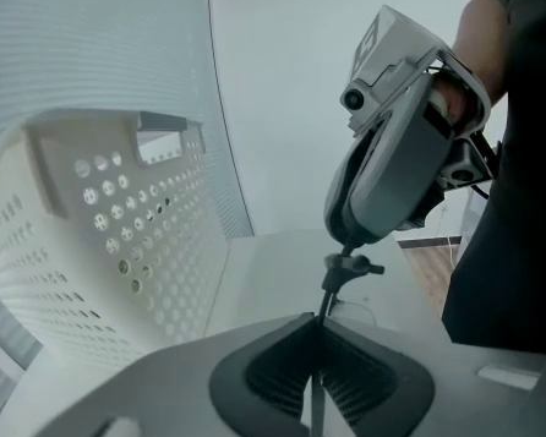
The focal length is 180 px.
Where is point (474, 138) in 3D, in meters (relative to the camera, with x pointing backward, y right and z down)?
(-0.078, 0.139, -0.061)

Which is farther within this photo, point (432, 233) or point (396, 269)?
point (432, 233)

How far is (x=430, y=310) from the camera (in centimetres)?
13.5

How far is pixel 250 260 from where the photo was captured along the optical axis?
302 millimetres

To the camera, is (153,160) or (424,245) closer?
(153,160)

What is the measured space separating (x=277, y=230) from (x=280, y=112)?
0.737 meters

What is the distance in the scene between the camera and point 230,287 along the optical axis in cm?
25.3

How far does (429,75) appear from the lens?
6.5 cm

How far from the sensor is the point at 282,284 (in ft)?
0.772

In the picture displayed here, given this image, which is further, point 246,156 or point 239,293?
point 246,156

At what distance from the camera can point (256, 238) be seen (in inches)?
14.46

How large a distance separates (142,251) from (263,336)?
0.109 m

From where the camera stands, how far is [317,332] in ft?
0.308

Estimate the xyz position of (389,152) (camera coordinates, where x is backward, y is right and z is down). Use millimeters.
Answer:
(-65, 47, -29)

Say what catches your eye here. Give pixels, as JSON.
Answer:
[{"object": "hinge", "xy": [350, 266]}]

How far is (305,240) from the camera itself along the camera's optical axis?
0.318 metres

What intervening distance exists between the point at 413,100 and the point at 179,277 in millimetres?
220

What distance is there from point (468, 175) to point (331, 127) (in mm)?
987
